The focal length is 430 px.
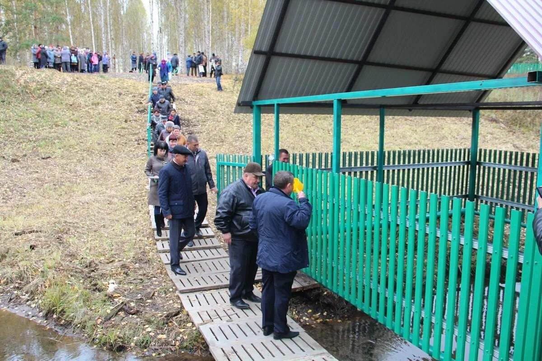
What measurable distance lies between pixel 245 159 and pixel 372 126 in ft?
48.1

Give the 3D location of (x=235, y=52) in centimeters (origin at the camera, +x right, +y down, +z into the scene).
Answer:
(-354, -1262, 4206)

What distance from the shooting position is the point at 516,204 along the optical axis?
324 inches

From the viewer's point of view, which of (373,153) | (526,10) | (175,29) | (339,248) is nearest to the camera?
(526,10)

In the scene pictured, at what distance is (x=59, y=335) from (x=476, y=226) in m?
7.80

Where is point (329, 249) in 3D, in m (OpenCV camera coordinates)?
(0.73, 0.86, 5.32)

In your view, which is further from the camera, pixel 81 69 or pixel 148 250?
pixel 81 69

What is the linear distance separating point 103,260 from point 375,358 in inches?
172

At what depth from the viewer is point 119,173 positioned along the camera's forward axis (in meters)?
13.3

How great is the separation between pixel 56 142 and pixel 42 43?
43.5 feet

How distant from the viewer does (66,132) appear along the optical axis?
55.0 ft

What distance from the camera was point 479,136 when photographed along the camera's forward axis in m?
21.2

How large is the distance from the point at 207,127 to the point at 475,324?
54.9ft

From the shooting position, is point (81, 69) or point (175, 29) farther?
point (175, 29)

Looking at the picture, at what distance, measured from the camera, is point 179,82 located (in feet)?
84.4

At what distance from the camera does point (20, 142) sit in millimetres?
15297

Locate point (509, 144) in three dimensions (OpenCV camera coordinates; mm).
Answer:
(11292, -1702, 20234)

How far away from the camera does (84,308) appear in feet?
17.9

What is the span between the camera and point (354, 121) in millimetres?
22406

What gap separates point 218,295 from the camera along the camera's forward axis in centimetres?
565

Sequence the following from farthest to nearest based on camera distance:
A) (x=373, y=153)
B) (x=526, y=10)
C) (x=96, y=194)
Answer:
(x=96, y=194), (x=373, y=153), (x=526, y=10)

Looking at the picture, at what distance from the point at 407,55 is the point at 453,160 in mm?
2671
